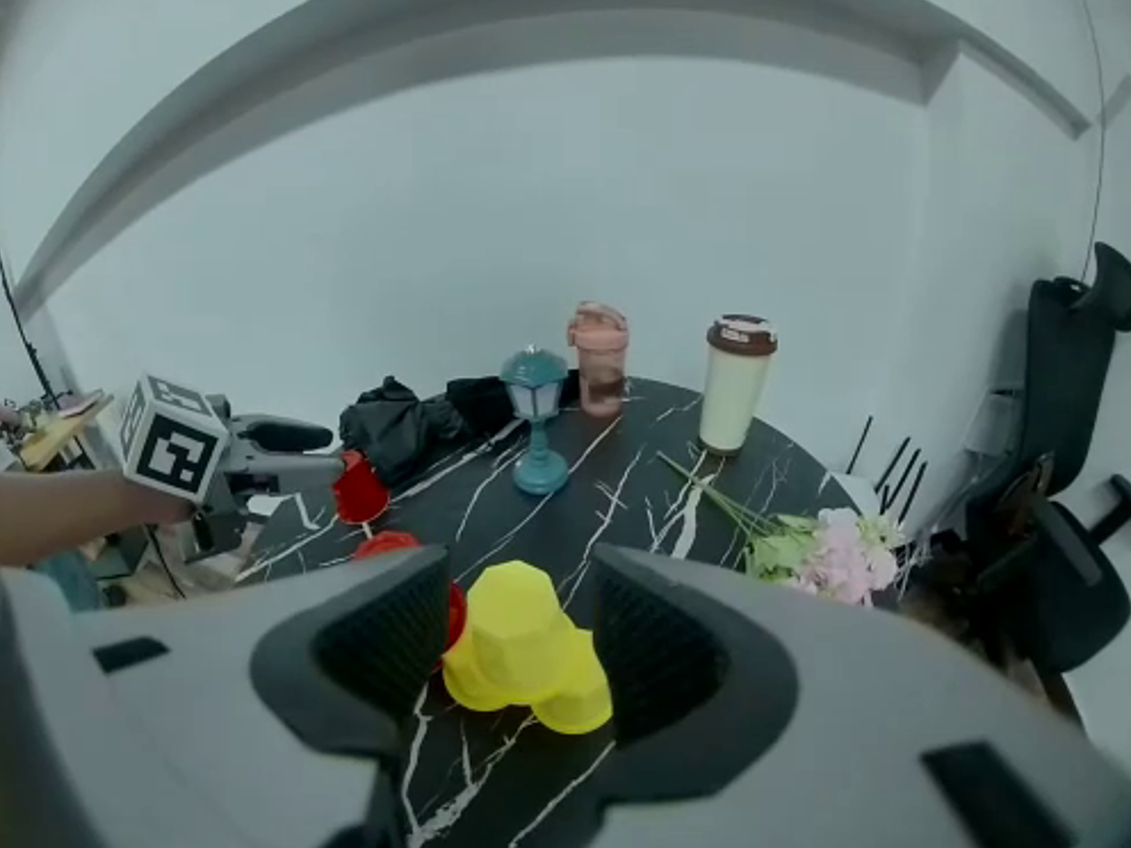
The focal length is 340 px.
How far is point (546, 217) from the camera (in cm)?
60.5
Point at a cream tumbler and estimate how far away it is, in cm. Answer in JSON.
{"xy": [742, 340], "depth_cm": 36.9}
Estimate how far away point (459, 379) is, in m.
0.765
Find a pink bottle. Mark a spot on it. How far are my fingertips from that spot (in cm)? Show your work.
Where the fingertips would meet: at (497, 541), depth ≈ 10.7 cm
Pink bottle: at (600, 333), depth ≈ 51.8 cm
Forward = object depth - fingertip depth = 51.8 - 10.7 = 41.1 cm
Right of the fingertips ≈ 13.3 cm
Down from the fingertips ≈ -12.4 cm
Distance = √(forward² + right² + down²) = √(41.1² + 13.3² + (-12.4)²) = 44.9 cm
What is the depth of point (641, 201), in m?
0.567
